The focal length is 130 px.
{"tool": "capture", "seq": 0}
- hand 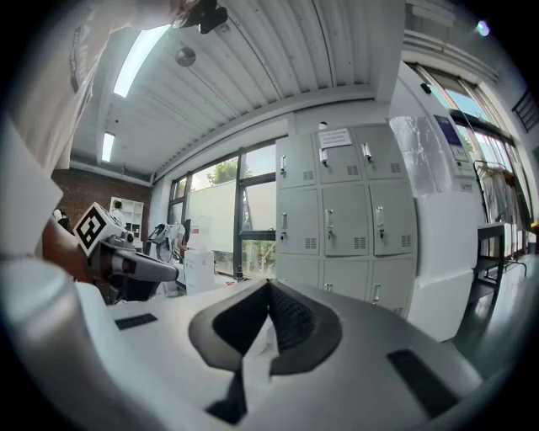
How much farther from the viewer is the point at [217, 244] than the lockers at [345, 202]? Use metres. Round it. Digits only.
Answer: 1.4
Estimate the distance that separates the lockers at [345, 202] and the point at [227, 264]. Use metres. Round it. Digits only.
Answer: 1.9
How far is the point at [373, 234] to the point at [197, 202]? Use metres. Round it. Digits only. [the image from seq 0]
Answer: 2.9
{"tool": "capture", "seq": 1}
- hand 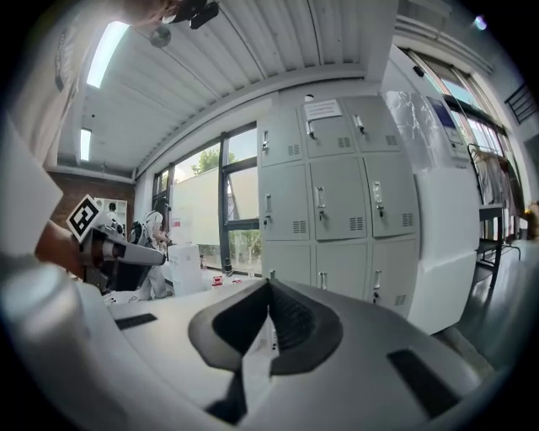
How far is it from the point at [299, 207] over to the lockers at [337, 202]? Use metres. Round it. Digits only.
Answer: 0.2
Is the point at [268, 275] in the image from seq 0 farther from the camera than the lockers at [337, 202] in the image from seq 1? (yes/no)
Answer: yes
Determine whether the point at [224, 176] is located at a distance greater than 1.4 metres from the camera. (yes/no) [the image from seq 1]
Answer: yes
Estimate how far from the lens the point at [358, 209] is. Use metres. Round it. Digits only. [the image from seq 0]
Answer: 0.7
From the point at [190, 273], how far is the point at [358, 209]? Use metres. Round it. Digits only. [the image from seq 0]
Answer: 1.9
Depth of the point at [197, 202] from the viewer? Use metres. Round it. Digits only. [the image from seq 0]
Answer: 2.5
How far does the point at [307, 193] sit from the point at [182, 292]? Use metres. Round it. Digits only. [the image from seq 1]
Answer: 1.7
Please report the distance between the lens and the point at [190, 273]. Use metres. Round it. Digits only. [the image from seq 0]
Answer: 1.4
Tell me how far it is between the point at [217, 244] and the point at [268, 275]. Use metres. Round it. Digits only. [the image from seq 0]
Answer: 1.1
